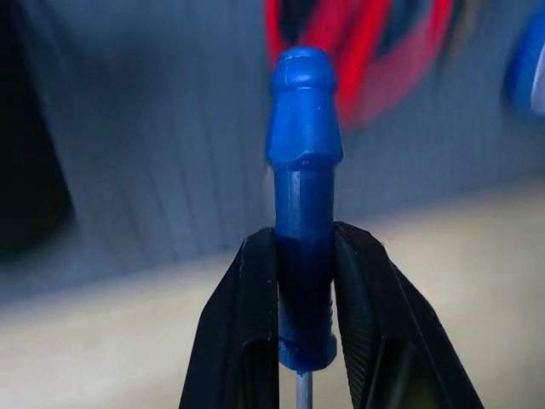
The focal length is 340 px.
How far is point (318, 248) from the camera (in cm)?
8.8
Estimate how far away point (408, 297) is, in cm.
6.8
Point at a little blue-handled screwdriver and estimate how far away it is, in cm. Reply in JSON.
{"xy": [303, 222], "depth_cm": 8.8}
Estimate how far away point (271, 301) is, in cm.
6.6
